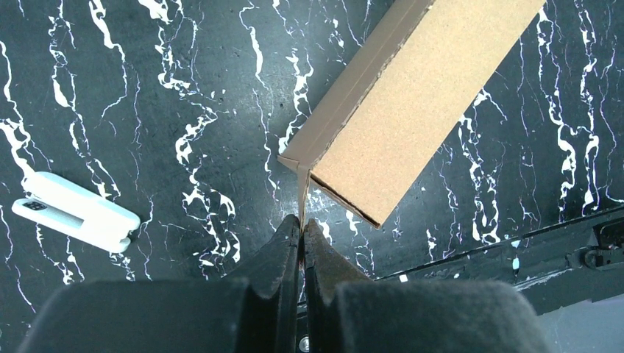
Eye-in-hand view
Relative to the camera, the spot at column 608, row 258 sits at a depth of 43.8 centimetres.
The white stapler at column 73, row 213 is at a depth of 30.5 centimetres.
Given the spot at column 497, row 49 and the spot at column 82, row 179, the farther one from the lens is the spot at column 82, row 179.
Straight-line distance, the spot at column 365, row 156 to the white stapler at column 73, row 213: 29.2 centimetres.
The distance from the camera to the spot at column 365, row 156 is 17.5 centimetres.
